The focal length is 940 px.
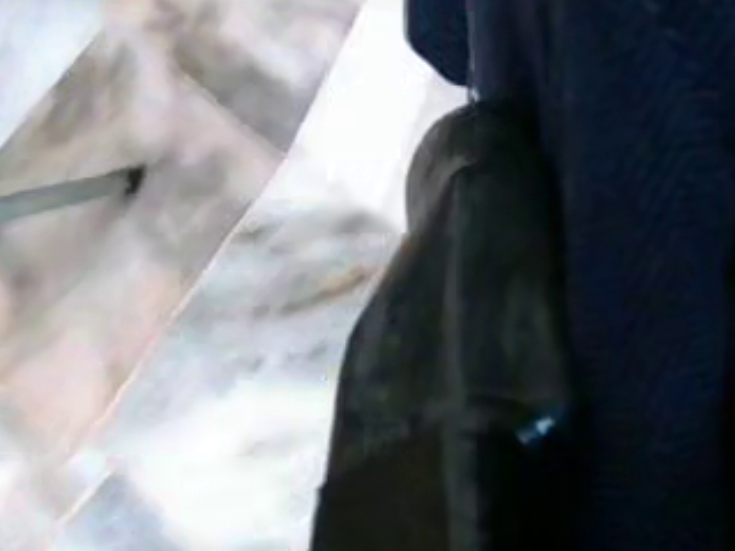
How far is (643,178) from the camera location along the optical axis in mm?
58

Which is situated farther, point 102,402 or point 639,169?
point 102,402

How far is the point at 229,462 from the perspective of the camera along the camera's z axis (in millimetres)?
844

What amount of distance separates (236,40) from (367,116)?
198 mm

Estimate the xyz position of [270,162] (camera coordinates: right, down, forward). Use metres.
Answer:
(-0.096, -0.116, 0.955)

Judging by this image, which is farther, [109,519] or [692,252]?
[109,519]

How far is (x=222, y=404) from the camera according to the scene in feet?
2.84

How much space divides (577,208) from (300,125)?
91.8cm

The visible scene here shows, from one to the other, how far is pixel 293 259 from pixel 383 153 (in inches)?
5.35

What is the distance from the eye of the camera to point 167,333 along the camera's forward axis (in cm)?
91.3

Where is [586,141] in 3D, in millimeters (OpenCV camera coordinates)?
(14, -9, 59)

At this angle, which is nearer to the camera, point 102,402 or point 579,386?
point 579,386

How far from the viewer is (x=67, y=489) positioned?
881 mm

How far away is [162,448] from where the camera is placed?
2.852ft

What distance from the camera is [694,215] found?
0.06 metres

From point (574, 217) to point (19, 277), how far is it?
99.7cm

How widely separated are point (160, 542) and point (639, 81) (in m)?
0.83

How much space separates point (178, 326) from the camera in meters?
0.91

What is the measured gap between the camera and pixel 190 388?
884 mm

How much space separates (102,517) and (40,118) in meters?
0.46

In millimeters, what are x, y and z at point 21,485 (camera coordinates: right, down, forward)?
(-307, 185, 897)
